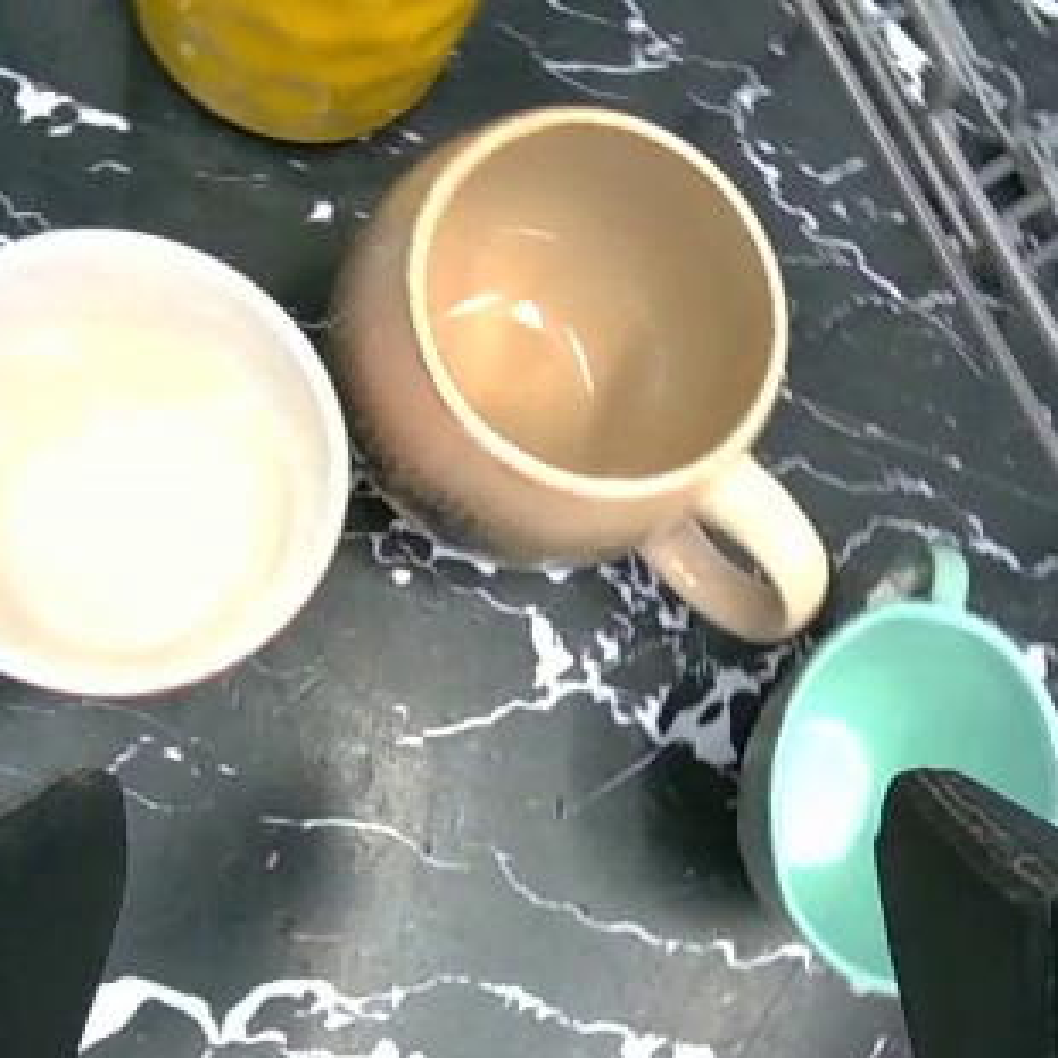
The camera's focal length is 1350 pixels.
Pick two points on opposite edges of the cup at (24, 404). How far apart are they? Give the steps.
Real span ≈ 7.7 cm
Opposite edges: (10, 242), (50, 688)
Span in pixels = √((50 - 10)² + (688 - 242)²) = 448 px
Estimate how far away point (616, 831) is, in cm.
36.6
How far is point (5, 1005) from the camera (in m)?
0.113
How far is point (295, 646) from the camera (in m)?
0.343
